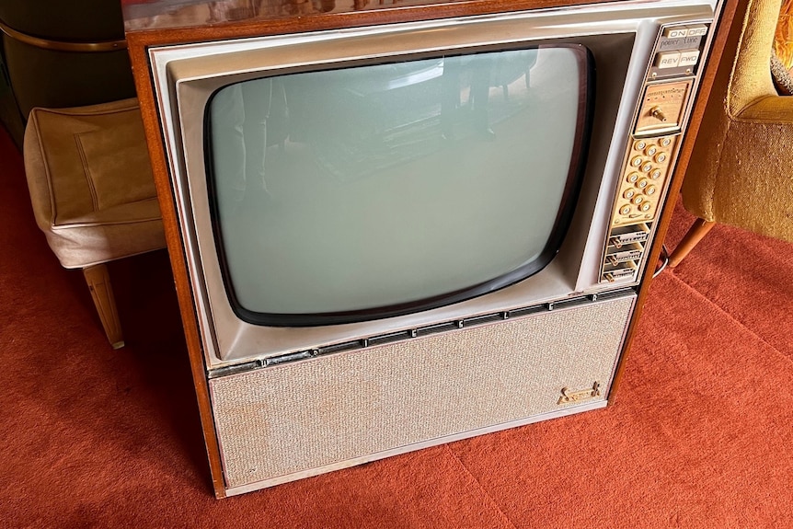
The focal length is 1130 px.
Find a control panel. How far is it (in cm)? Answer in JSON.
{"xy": [652, 150], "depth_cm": 148.7}
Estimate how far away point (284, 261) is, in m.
1.467
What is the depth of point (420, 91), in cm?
135.5
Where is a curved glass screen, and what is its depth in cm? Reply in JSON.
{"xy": [394, 180], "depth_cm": 141.9}
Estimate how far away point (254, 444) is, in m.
1.642
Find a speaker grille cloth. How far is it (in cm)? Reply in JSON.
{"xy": [412, 392], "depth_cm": 168.1}
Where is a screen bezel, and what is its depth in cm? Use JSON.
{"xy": [443, 297], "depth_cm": 159.7}
